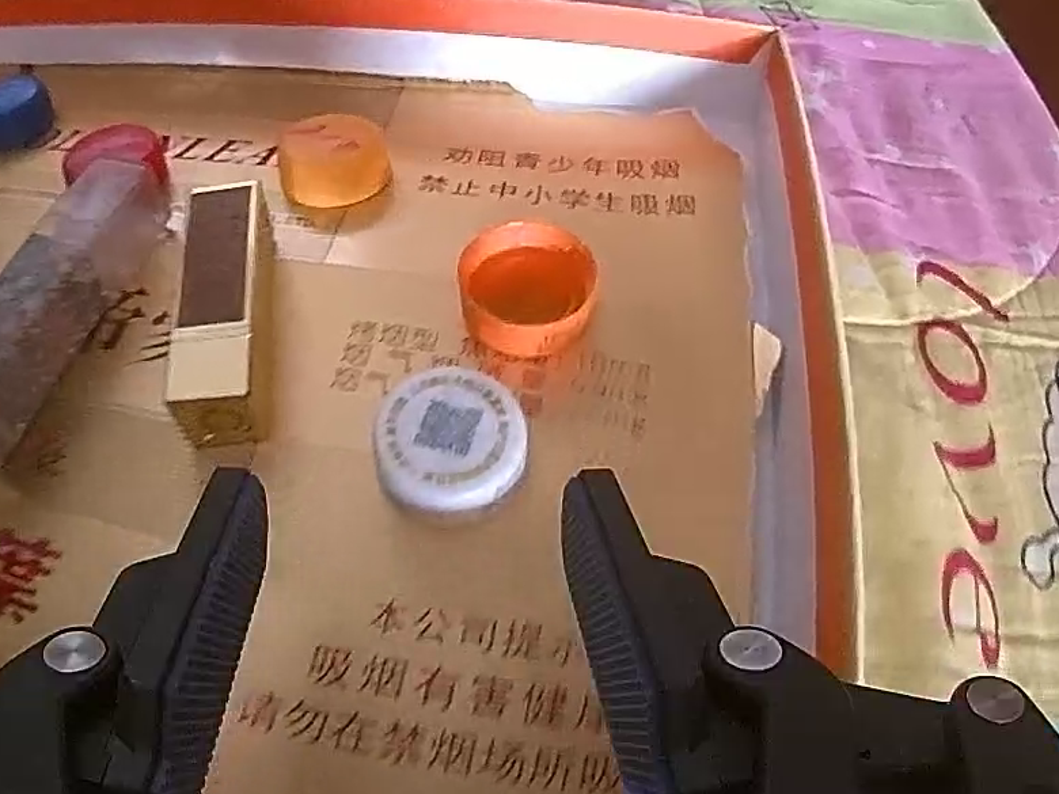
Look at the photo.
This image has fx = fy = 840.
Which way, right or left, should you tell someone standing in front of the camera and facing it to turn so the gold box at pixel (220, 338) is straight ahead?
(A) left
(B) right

B

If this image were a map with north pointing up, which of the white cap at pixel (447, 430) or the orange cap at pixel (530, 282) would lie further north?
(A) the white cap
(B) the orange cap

B

